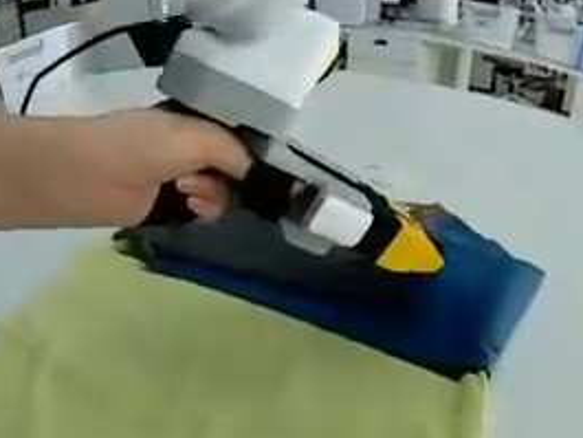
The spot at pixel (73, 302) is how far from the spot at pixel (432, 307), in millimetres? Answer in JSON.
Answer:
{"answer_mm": 270}
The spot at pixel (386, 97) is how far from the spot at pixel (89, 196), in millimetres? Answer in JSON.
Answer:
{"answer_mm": 744}
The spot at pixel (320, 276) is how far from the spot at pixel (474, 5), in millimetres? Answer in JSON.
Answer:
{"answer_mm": 2178}
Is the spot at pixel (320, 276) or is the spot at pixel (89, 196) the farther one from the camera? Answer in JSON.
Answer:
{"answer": "spot at pixel (320, 276)"}
